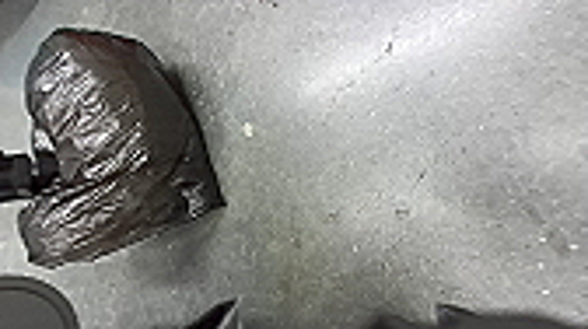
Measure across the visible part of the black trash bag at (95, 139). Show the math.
True size ≈ 29.0 cm
Edges: (59, 30), (130, 242)
Apparent size = √((130 - 59)² + (242 - 30)²) = 224 px
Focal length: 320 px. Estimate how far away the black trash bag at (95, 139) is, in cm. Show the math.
Depth = focal length × true size / apparent size = 320 × 29.0 / 224 = 41.4 cm
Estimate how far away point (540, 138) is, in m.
0.28
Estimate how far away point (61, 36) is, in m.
0.41
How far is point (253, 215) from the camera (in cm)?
45.1
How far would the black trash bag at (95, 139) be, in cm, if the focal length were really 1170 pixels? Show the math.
Depth = focal length × true size / apparent size = 1170 × 29.0 / 224 = 151.5 cm
